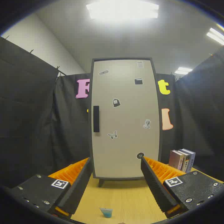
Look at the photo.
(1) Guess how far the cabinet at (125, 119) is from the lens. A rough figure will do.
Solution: 0.48 meters
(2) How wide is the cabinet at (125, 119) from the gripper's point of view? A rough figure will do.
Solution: 0.34 meters
